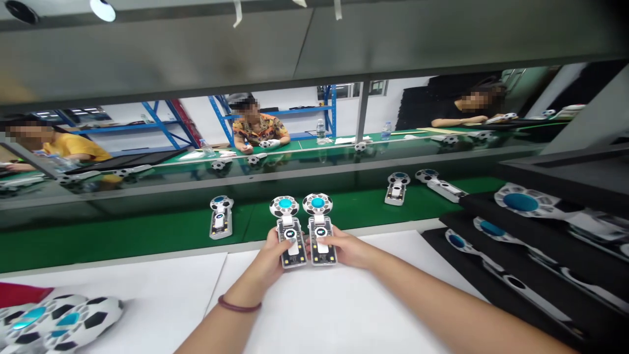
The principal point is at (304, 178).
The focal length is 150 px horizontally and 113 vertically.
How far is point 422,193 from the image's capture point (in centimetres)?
53.6

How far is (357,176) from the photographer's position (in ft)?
3.776

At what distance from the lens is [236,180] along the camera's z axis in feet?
2.267

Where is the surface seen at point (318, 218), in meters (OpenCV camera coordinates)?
(0.030, 0.111, 0.322)

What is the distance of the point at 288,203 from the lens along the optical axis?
0.329 meters

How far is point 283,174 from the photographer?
0.788 metres

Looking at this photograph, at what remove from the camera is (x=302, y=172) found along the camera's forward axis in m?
0.814

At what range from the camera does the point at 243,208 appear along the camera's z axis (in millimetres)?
502

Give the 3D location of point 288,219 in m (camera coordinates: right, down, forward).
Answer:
(-0.033, 0.114, 0.322)

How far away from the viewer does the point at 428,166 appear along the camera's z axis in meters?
0.940

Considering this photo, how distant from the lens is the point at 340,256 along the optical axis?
11.57 inches
